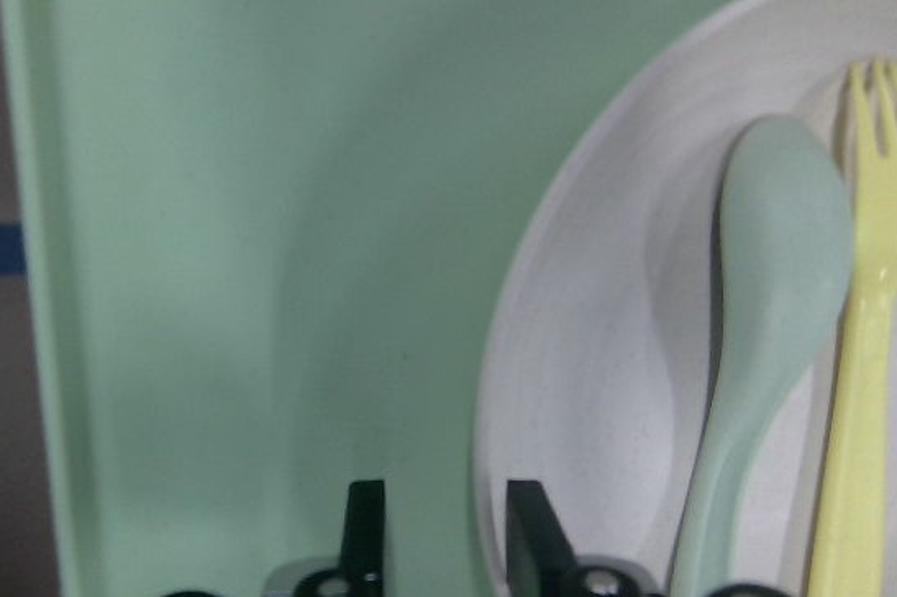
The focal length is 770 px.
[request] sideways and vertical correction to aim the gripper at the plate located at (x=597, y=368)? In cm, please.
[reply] 3.6 cm to the right, 2.9 cm up.
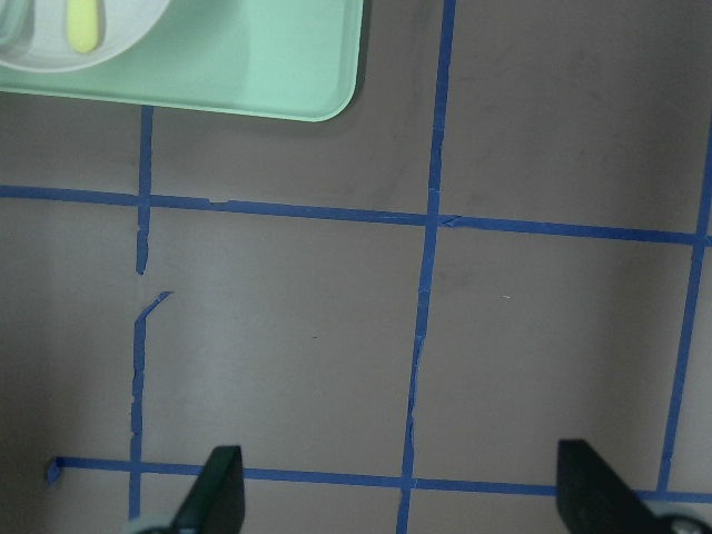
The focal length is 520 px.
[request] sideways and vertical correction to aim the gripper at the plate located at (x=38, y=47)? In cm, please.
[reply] 27.5 cm to the left, 21.0 cm up.
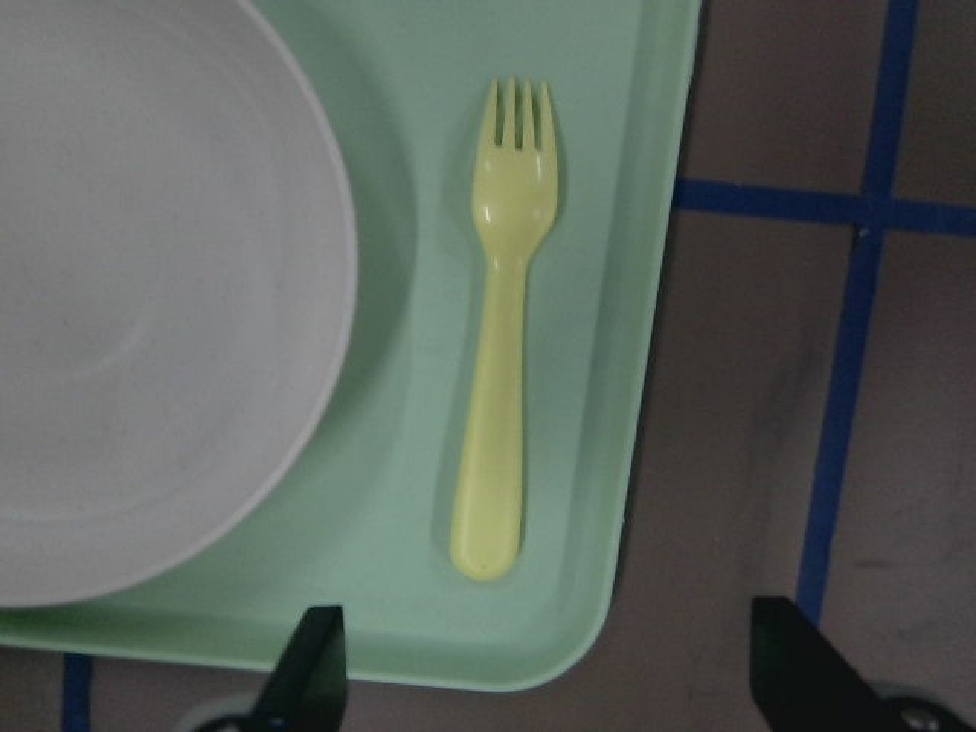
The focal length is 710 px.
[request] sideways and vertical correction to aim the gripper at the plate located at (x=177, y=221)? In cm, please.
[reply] 10.8 cm to the left, 9.6 cm up.
